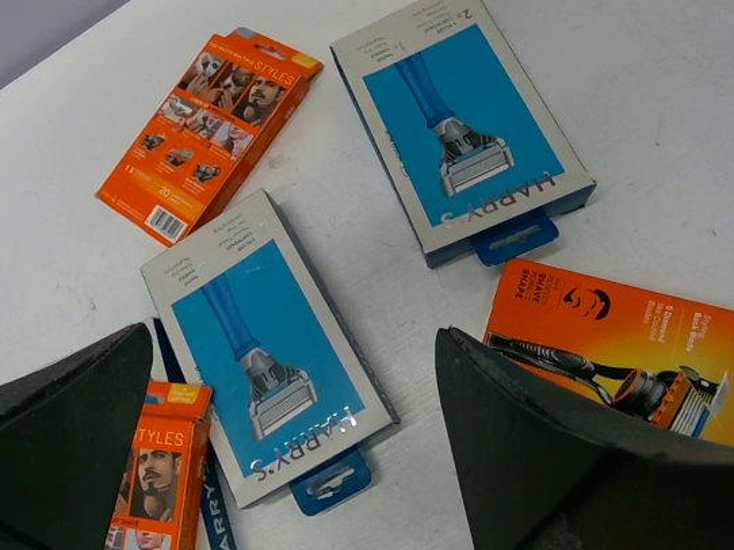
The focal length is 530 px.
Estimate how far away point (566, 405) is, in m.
0.089
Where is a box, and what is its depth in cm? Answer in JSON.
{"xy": [480, 160], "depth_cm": 35.0}
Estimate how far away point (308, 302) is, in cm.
35.4
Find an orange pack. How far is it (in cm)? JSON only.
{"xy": [209, 133], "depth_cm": 42.6}
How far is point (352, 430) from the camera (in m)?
0.322
